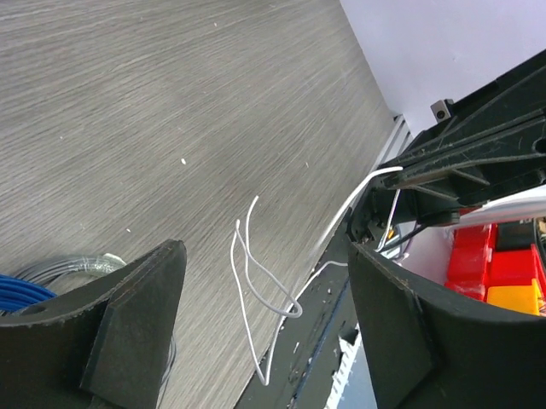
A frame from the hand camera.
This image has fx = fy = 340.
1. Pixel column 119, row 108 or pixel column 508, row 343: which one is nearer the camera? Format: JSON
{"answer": "pixel column 508, row 343"}
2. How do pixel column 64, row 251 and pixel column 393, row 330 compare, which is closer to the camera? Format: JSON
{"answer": "pixel column 393, row 330"}
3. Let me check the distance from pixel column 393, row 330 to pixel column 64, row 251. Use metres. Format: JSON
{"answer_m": 0.208}
